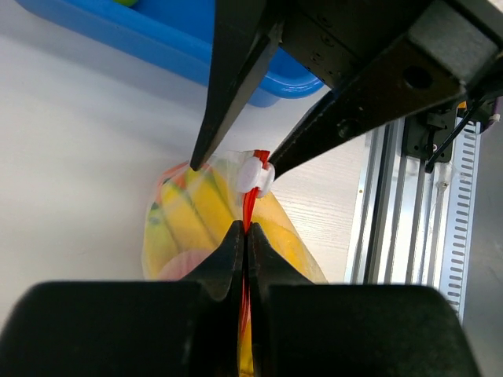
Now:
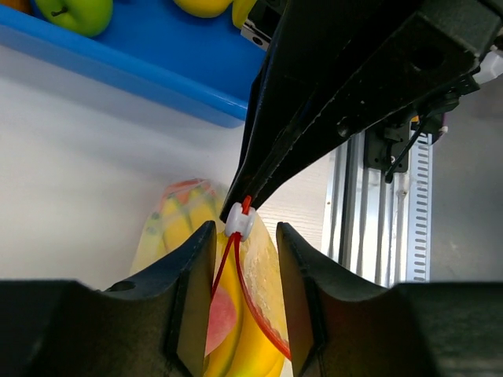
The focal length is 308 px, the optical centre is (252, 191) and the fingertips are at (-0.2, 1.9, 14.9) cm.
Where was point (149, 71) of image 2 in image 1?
[181, 39]
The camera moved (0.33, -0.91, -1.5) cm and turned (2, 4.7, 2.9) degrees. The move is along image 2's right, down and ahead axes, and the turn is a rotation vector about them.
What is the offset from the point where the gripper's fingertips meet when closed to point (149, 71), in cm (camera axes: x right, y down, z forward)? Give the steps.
Match in image 1: (181, 39)
Lens distortion: small
Corrected for the turn = (181, 39) rotated by (-2, -4.7, -2.9) degrees = (148, 53)
Shift in y = 53 - 71 = -18 px
Pixels from centre = 53 - 191 = -138 px
Depth = (focal length · move down - pixels from centre · move ahead) / shift = (308 · (-0.91) - (-138) · (-1.5)) / (-18) = (-280.28 - 207) / (-18) = -487.28 / (-18) = 27.1 cm
Right of the camera = (x - centre x) · depth / focal length = (149 - 252) · 27.1 / 308 = -9.1 cm
Down from the camera = (y - centre y) · depth / focal length = (71 - 191) · 27.1 / 308 = -10.6 cm
Offset = (right, down, depth) - fingertips = (-9.1, -10.6, 27.1) - (-0.2, 1.9, 14.9) = (-8.9, -12.5, 12.2) cm
Between the fingers? no
